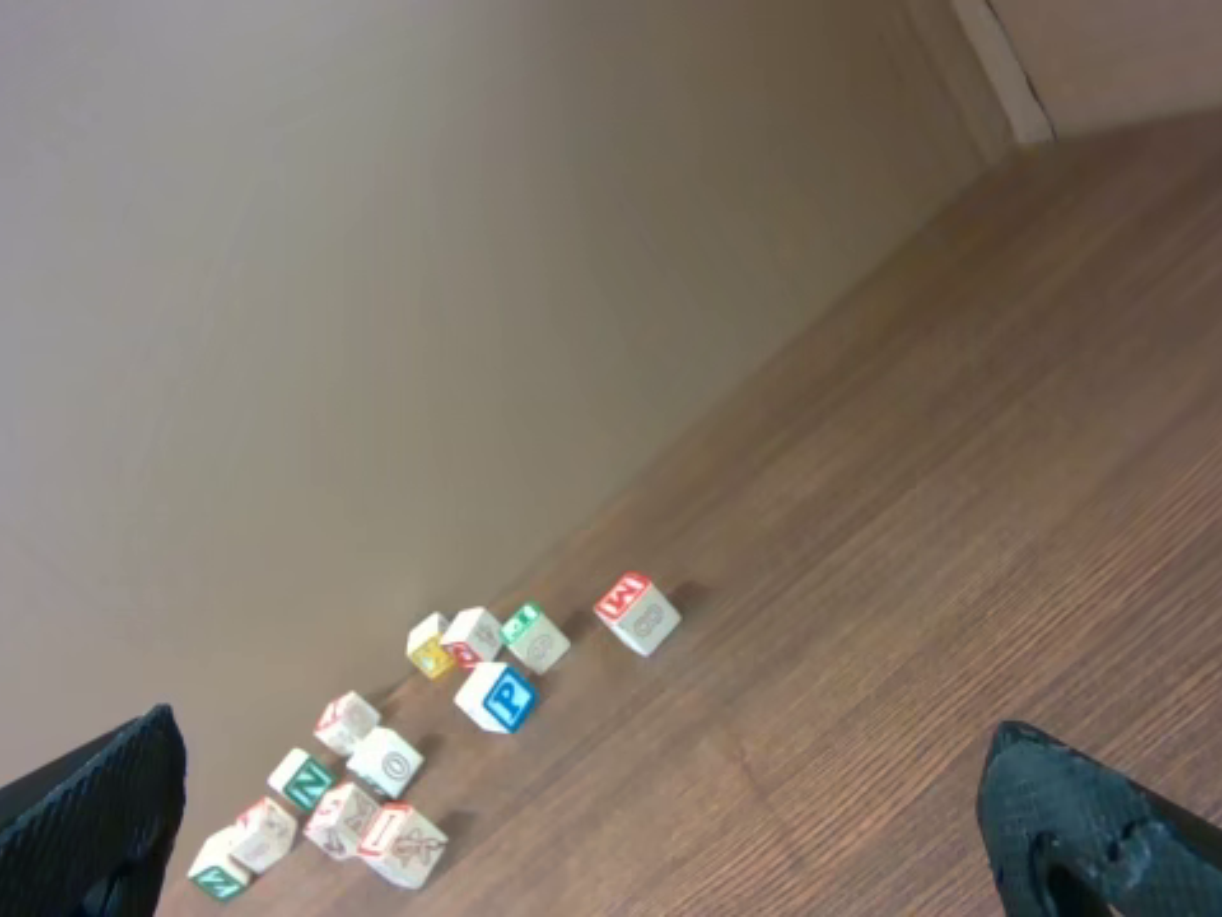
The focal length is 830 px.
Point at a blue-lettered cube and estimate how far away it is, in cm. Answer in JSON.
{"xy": [497, 696], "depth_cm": 48.9}
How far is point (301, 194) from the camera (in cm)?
54.6
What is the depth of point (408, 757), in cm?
51.9
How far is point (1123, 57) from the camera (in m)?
0.55
